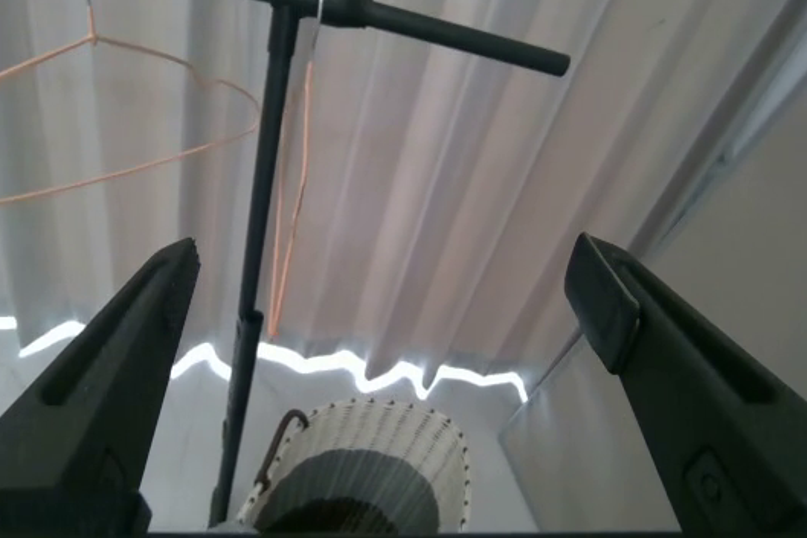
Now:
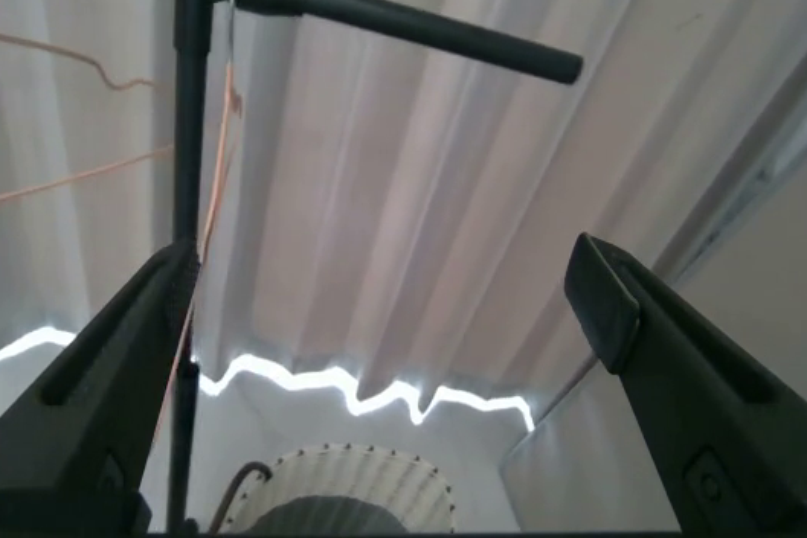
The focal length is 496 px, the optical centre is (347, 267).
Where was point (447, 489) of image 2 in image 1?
[460, 435]
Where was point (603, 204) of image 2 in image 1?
[585, 190]
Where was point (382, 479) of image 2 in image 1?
[400, 431]
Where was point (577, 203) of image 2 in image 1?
[562, 189]
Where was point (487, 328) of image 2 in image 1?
[483, 308]
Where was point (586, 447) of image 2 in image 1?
[577, 409]
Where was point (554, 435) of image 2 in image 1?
[547, 402]
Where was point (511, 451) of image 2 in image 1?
[509, 420]
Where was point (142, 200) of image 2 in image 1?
[169, 195]
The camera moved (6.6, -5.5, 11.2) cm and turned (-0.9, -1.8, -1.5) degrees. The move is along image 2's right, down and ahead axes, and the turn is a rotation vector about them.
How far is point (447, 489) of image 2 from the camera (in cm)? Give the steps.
Match in image 1: (460, 435)
Lens distortion: small
With the camera's turn undone = (460, 435) rotated by (0.9, 1.8, 1.5) degrees = (472, 431)
Disparity in y = 431 − 489 = -58 px
Pixels from centre = 431 − 267 = 164 px
Depth = (focal length × move down − pixels from centre × move ahead) ÷ disparity = (496 × (-5.5) − 164 × 11.2) ÷ (-58) = (-2728 − 1836.8) ÷ (-58) = -4564.8 ÷ (-58) = 78.7 cm
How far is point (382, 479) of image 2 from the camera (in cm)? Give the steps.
Match in image 1: (400, 431)
Lens distortion: small
With the camera's turn undone = (400, 431) rotated by (0.9, 1.8, 1.5) degrees = (411, 425)
Disparity in y = 425 − 479 = -54 px
Pixels from centre = 425 − 267 = 158 px
Depth = (focal length × move down − pixels from centre × move ahead) ÷ disparity = (496 × (-5.5) − 158 × 11.2) ÷ (-54) = (-2728 − 1769.6) ÷ (-54) = -4497.6 ÷ (-54) = 83.3 cm
